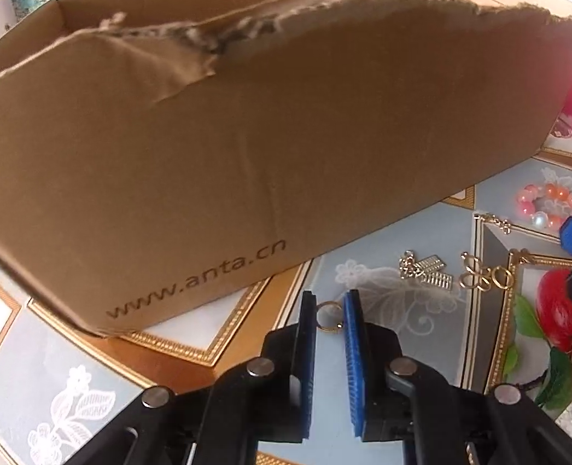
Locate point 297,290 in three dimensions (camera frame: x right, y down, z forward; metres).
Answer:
(0.005, 0.026, 0.147)

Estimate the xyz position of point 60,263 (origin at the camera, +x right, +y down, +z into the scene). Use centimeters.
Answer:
(-7.2, 1.0, 8.9)

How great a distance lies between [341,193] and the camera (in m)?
0.127

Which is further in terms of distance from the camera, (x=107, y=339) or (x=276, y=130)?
(x=107, y=339)

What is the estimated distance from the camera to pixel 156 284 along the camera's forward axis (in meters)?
0.119

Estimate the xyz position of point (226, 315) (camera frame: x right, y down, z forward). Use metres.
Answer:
(-0.026, 0.036, 0.141)

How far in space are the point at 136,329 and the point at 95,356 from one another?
27mm

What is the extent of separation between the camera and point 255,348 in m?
0.131

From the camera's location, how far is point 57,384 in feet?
0.394

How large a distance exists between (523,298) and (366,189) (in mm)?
96

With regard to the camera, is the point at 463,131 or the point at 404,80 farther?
the point at 463,131

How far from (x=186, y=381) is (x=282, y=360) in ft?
0.190

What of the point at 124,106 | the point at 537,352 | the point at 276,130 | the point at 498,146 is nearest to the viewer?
the point at 124,106

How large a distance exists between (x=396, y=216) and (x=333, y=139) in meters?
0.075

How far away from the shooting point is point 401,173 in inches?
5.27

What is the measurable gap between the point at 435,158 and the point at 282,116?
8.4 centimetres

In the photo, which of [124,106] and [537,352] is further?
[537,352]

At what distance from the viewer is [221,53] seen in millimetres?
65

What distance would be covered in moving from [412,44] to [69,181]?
3.98 inches

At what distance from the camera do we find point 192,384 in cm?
12.3

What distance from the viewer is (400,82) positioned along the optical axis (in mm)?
93

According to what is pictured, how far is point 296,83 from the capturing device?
0.080 m

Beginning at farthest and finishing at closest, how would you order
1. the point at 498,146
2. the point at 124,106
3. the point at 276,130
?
the point at 498,146, the point at 276,130, the point at 124,106
